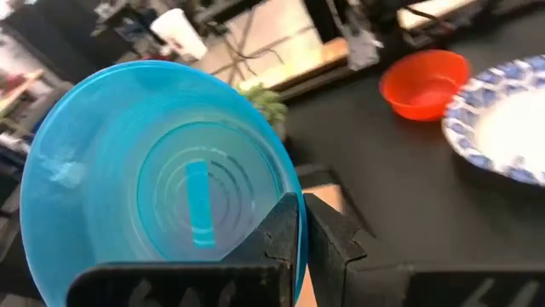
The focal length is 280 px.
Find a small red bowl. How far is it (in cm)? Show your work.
Pixel: (423, 81)
Edge pixels: (399, 114), (443, 50)
Apparent span = √((443 - 399)² + (114 - 50)²) = 78 px
True span ≈ 12.7 cm
Distance = focal length × true span / apparent span = 280 × 12.7 / 78 = 45.6 cm
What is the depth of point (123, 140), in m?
0.137
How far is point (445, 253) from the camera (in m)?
0.311
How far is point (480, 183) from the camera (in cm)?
33.7
